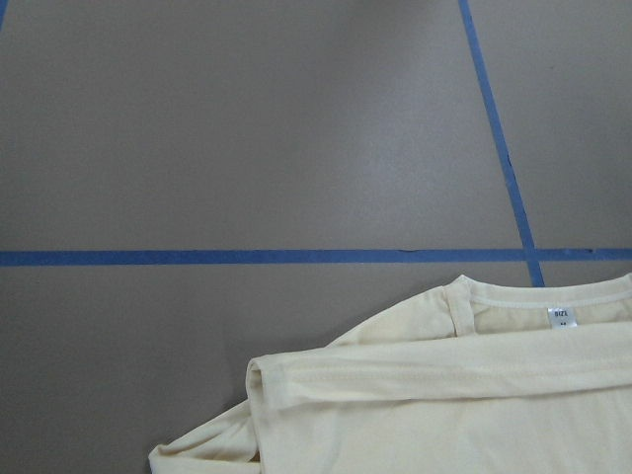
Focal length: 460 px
Please determine how far apart pixel (211, 231) and pixel (140, 74) are. Answer in metres.
About 0.142 m apart.
What's the camera's distance to pixel (191, 287) (metres)?
0.296 m from the camera.
depth from camera for pixel (211, 231)
Answer in metres.
About 0.313 m.
Is pixel (222, 308) farther from the camera than pixel (364, 114), or is it the other way around?
It's pixel (364, 114).
Along the viewing direction, how far away is pixel (175, 407) (metres)?
Somewhere near 0.268 m.
